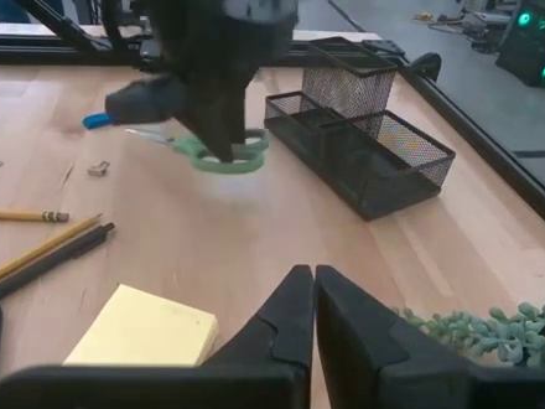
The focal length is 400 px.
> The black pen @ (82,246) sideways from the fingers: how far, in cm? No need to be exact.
My estimate is 17 cm to the left.
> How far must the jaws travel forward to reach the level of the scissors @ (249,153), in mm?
Around 264 mm to go.
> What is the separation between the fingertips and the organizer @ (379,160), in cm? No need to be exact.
My estimate: 39 cm.
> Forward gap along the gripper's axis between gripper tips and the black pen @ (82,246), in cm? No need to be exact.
The black pen @ (82,246): 21 cm.
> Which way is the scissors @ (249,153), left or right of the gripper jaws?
Confirmed: left.
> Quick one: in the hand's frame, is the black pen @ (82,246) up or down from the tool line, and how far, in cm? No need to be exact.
Move 8 cm down.
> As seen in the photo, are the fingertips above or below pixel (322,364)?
The fingertips appear above pixel (322,364) in the photo.
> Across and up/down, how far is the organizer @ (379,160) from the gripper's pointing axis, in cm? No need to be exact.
Shift 11 cm to the right and 4 cm down.
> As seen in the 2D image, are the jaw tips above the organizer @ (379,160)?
No.
